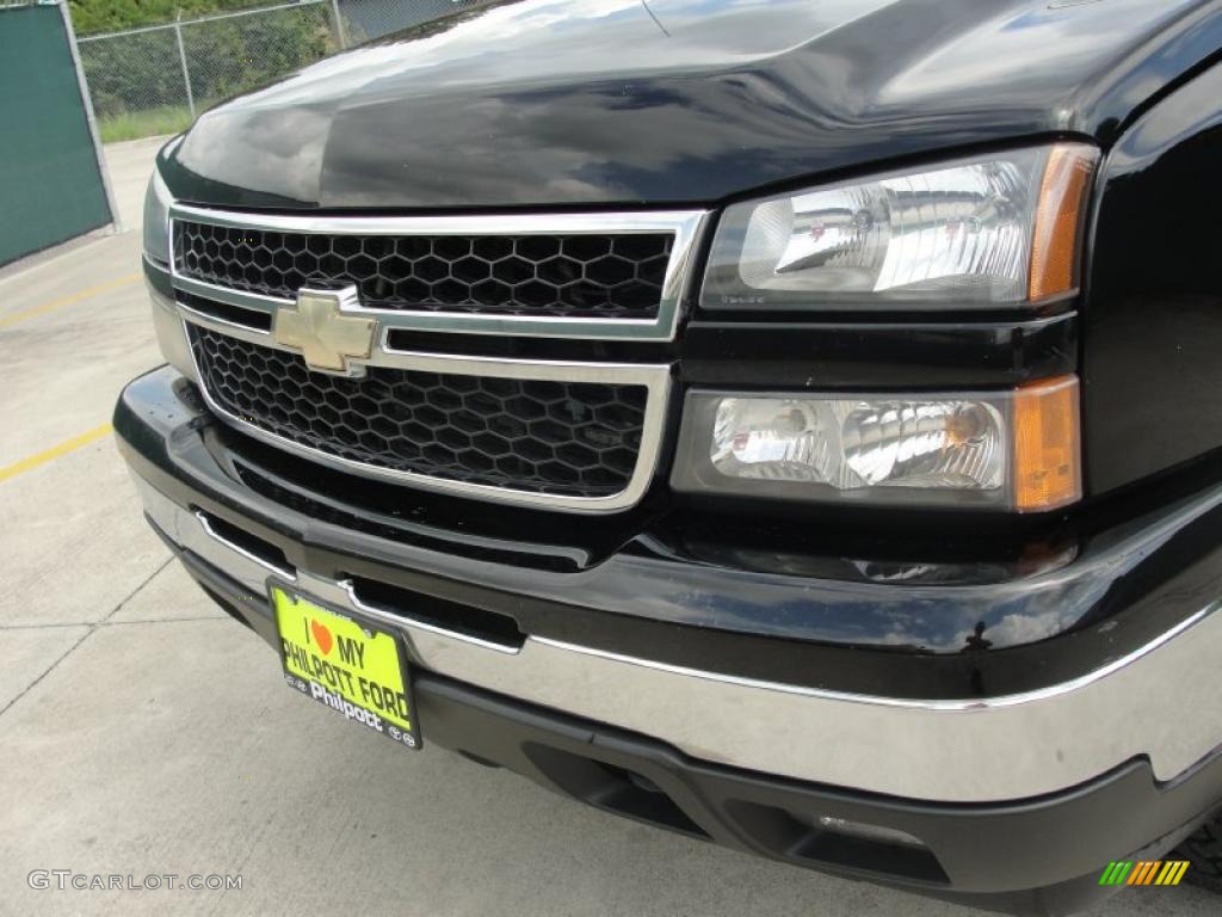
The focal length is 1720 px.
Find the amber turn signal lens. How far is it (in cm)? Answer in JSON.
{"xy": [1060, 220], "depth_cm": 200.1}
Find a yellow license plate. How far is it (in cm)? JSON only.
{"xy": [346, 666], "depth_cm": 259.0}
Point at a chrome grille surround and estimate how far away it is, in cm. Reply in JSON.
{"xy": [473, 326], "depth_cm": 228.8}
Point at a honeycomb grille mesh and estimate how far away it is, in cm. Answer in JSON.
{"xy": [439, 268], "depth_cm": 236.5}
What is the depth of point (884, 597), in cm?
204.0
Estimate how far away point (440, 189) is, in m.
2.316
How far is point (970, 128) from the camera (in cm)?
203.6
